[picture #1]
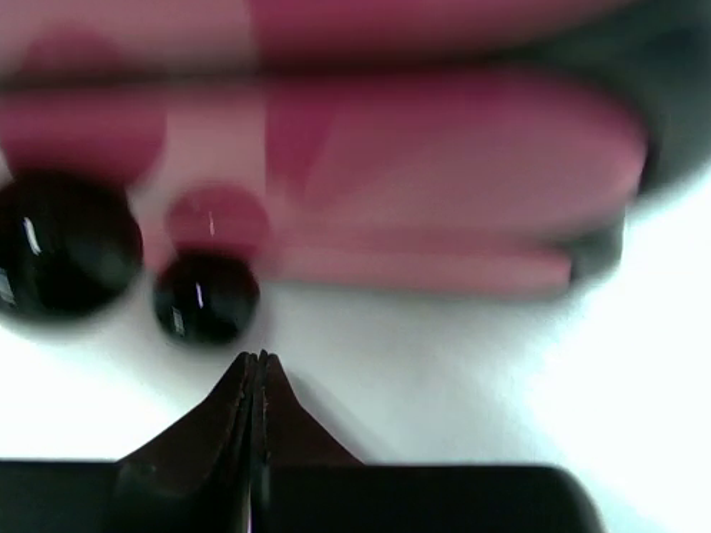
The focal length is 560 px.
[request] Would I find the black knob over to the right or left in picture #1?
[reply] left
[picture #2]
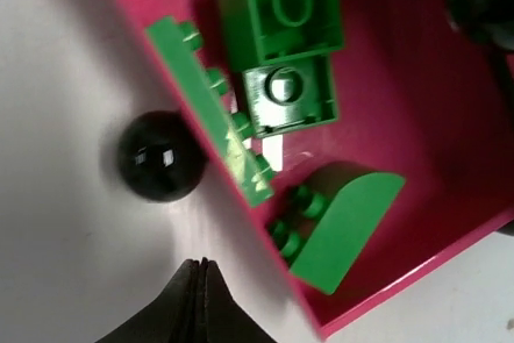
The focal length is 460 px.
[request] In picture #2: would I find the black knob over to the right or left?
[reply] left
